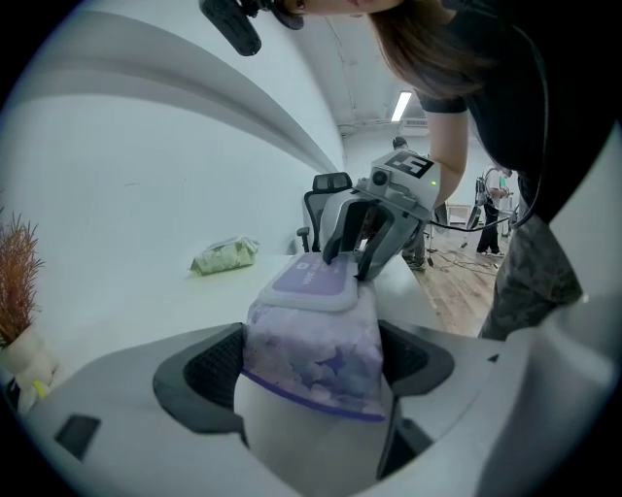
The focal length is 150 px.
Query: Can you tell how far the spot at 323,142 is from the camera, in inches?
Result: 65.7 inches
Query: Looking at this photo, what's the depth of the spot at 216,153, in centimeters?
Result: 49.9 centimeters
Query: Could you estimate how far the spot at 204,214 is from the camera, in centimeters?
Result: 46.8 centimeters
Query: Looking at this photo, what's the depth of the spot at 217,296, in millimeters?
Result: 236 millimeters
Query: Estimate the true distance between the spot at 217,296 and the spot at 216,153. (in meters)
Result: 0.614 meters
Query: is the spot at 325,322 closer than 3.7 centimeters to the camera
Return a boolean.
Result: False
